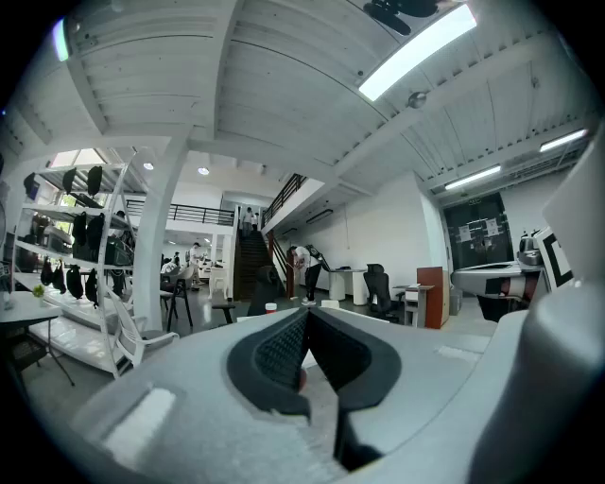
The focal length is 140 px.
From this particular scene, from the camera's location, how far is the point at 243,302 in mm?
2824

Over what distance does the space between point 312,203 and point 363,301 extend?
2.707 m

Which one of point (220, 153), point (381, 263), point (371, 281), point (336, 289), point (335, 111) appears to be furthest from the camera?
point (336, 289)

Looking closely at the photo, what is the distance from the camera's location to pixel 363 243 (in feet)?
10.197

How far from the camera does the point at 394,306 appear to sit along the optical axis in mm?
2071

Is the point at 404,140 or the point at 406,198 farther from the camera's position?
the point at 406,198

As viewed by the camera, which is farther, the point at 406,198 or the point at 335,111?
the point at 406,198

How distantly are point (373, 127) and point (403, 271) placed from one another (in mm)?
2407

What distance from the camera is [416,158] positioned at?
1.950m

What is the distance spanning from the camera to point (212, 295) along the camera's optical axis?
303.8 cm

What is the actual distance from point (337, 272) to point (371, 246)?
3.376 ft

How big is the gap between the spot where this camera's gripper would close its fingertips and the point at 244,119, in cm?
215.6

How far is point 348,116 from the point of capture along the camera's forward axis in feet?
4.620

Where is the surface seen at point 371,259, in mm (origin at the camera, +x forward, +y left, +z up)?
(2888, -1434, -464)

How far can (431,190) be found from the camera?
106.38 inches

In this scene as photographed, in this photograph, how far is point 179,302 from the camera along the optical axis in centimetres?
213.7

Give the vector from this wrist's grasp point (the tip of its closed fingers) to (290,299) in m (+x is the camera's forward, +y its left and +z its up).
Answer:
(3.291, 0.353, -1.486)

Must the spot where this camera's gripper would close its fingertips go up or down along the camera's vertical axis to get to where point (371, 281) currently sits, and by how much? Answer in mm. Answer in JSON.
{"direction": "down", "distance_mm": 673}

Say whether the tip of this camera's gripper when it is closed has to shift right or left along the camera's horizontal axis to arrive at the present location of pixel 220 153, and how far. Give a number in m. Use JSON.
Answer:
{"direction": "left", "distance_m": 1.172}

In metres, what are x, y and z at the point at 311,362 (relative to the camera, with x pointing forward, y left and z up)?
(0.437, -0.027, -0.472)

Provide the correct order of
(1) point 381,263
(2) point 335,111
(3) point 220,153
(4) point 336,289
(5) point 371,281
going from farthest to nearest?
(4) point 336,289, (1) point 381,263, (5) point 371,281, (3) point 220,153, (2) point 335,111

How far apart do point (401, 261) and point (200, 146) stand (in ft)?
12.084

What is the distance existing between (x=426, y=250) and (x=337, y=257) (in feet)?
6.973

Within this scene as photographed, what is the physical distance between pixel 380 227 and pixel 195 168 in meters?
6.200

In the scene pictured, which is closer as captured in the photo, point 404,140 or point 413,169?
point 404,140

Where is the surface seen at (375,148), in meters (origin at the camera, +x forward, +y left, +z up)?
(1.720, -1.020, 1.278)

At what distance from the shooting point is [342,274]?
3344 millimetres
